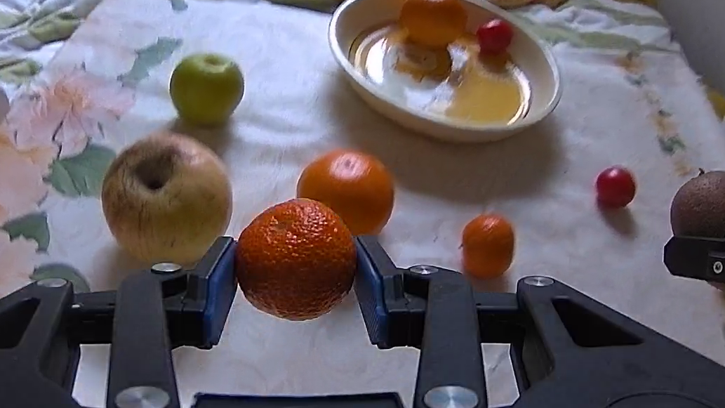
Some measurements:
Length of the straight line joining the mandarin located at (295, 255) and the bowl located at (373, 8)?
Around 37.6 cm.
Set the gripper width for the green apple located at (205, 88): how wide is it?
Around 5.1 cm.
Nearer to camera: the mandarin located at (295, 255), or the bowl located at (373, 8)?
The mandarin.
